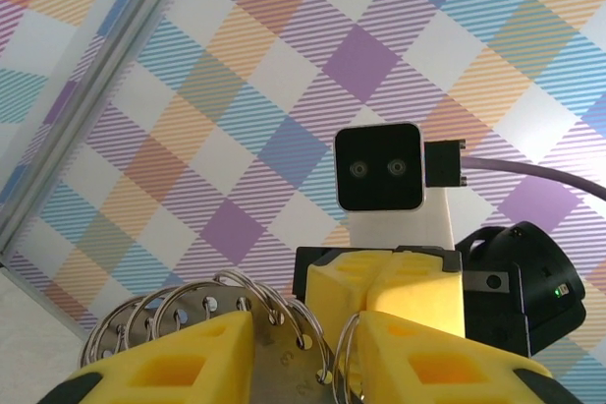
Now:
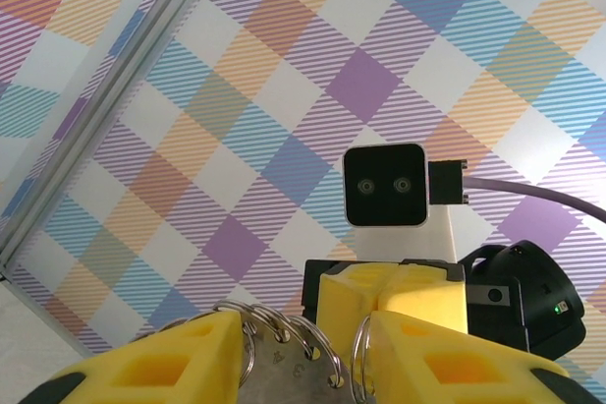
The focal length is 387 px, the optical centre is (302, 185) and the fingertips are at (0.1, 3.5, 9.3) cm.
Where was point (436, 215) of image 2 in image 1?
[433, 198]
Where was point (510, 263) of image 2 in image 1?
[509, 246]
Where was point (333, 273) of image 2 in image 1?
[322, 264]
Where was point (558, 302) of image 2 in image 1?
[558, 285]
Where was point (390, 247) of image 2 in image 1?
[385, 232]
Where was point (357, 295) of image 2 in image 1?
[344, 290]
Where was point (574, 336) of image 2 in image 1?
[573, 319]
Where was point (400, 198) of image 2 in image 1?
[394, 181]
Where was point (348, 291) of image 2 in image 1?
[335, 285]
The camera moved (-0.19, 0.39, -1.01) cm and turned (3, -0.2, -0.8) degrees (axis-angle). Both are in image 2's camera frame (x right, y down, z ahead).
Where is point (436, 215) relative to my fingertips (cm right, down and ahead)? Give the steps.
Same point in image 1: (433, 198)
Lens distortion: small
With the camera's turn undone = (433, 198) rotated by (-3, 0.2, 0.8) degrees = (435, 220)
Parallax in y = 220 - 215 = 5 px, too small to triangulate
Depth by eye: about 19.7 cm
Right of the camera = (x - centre x) * depth / focal length = (436 - 302) * 19.7 / 387 = 6.8 cm
Down from the camera = (y - centre y) * depth / focal length = (215 - 185) * 19.7 / 387 = 1.5 cm
Offset = (right, down, depth) - fingertips = (6.8, 1.5, 19.7) - (0.1, 3.5, 9.3) = (6.7, -2.0, 10.4) cm
If I closed now, would that point be between the fingertips? no
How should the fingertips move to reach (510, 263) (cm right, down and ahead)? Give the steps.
Same point in image 1: (509, 246)
Lens distortion: small
With the camera's turn undone = (509, 246) rotated by (-3, 0.2, 0.8) degrees = (512, 270)
Parallax in y = 270 - 263 = 7 px, too small to triangulate
Depth by eye: about 24.0 cm
Right of the camera = (x - centre x) * depth / focal length = (510 - 302) * 24.0 / 387 = 12.9 cm
Down from the camera = (y - centre y) * depth / focal length = (263 - 185) * 24.0 / 387 = 4.8 cm
Offset = (right, down, depth) - fingertips = (12.9, 4.8, 24.0) - (0.1, 3.5, 9.3) = (12.8, 1.3, 14.7) cm
If I closed now, would that point be between the fingertips? no
